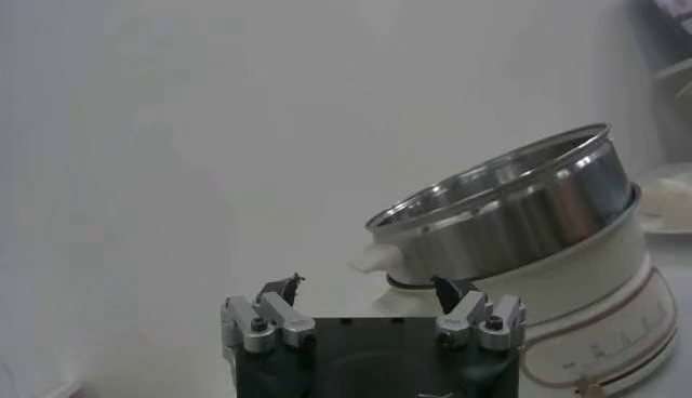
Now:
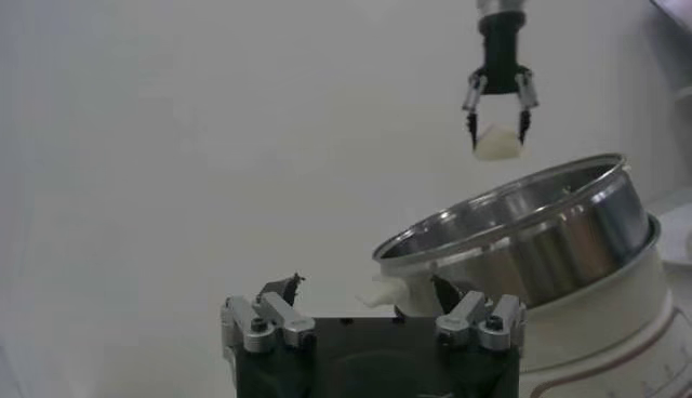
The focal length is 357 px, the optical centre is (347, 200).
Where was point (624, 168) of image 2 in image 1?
[608, 136]
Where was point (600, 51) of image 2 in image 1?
[585, 31]
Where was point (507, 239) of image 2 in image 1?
[496, 203]
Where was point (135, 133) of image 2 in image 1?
[121, 114]
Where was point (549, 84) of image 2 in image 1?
[536, 64]
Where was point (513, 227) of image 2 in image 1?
[501, 191]
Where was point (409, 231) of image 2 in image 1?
[400, 205]
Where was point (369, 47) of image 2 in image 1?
[357, 25]
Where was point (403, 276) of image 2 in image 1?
[396, 242]
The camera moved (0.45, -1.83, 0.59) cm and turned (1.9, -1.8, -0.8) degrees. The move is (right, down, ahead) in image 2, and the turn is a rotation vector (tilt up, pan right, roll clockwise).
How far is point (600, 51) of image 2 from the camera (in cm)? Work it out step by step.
Same point in image 1: (585, 31)
Lens distortion: small
With the camera's turn undone = (585, 31) rotated by (-1.9, 1.8, 0.8) degrees = (600, 45)
Parallax in y = 45 − 51 = -6 px, too small to triangulate
Depth by eye ≈ 89.1 cm
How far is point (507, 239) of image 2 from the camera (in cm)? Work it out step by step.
Same point in image 1: (496, 203)
Lens distortion: small
With the camera's turn undone = (496, 203) rotated by (-1.9, 1.8, 0.8) degrees = (509, 217)
Parallax in y = 217 − 239 = -22 px
Pixels from centre = 217 − 200 = 17 px
Depth = (focal length × move down − pixels from centre × move ahead) / parallax = (357 × (-1.83) − 17 × 0.59) / (-22) = (-653.31 − 10.03) / (-22) = -663.34 / (-22) = 30.2 cm
